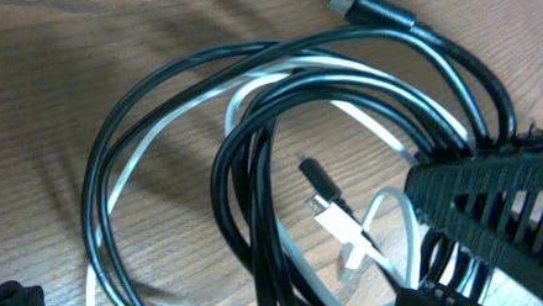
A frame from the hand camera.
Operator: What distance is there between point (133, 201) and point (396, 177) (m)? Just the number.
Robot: 0.187
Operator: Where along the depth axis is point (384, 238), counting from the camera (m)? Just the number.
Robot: 0.276
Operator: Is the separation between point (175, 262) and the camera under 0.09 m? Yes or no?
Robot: No.
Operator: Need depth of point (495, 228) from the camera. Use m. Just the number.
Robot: 0.127
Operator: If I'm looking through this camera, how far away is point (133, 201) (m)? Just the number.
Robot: 0.187
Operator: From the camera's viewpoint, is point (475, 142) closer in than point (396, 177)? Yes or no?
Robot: Yes.
